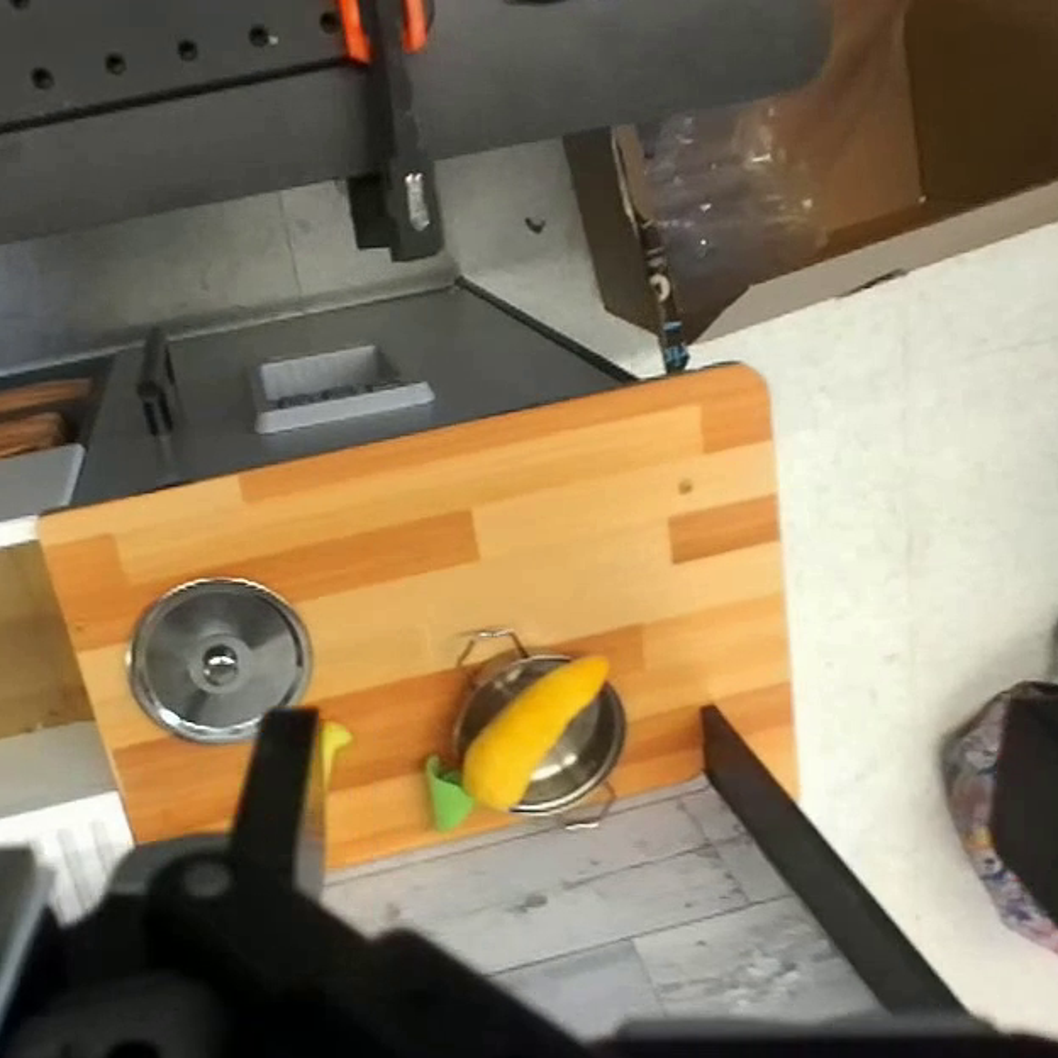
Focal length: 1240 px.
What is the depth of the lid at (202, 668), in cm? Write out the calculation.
Real size: about 9.2 cm
Opposite edges: (147, 712), (285, 603)
Size in pixels = sqrt((285 - 147)^2 + (712 - 603)^2) = 176 px
Distance = focal length * real size / size in pixels = 1240 * 9.2 / 176 = 64.8 cm
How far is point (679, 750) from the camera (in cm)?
72.3
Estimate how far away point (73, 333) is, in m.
1.105
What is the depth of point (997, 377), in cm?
126.3
